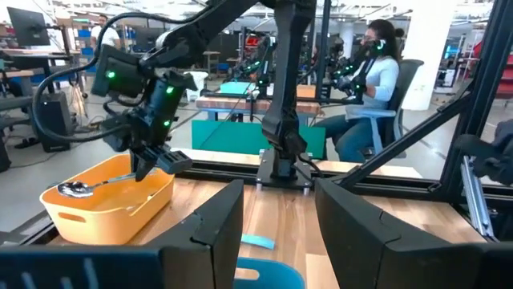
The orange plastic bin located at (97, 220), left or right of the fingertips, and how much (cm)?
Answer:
Just about 23.9 cm left.
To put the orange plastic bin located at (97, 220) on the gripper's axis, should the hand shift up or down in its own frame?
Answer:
Move the gripper down.
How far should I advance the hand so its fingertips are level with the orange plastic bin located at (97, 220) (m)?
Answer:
About 0.211 m.
